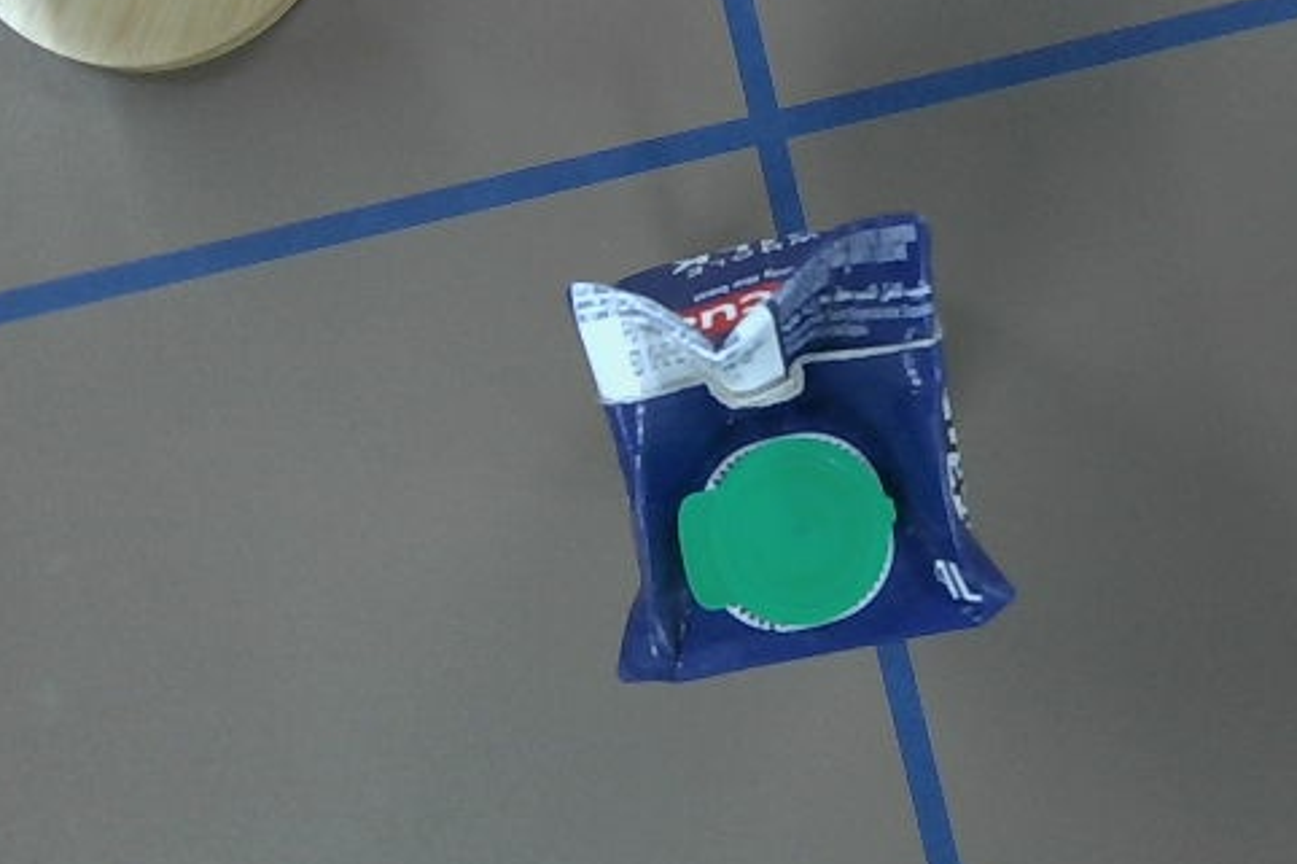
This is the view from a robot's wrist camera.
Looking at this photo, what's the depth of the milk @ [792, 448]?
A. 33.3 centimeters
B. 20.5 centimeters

B.

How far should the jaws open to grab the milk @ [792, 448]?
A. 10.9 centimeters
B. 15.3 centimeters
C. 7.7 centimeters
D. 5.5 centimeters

D.

